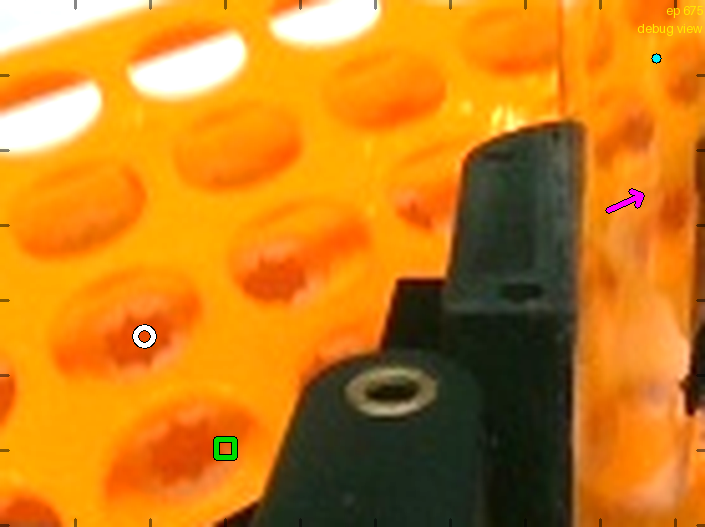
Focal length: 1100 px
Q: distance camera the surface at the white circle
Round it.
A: about 14 cm
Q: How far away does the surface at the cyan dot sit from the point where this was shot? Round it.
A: about 7 cm
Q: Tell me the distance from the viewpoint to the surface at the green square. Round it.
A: about 13 cm
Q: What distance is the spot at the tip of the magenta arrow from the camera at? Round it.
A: about 7 cm
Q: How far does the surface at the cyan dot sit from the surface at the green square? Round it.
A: about 8 cm
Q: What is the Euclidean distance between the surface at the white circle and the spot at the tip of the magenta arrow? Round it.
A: about 8 cm
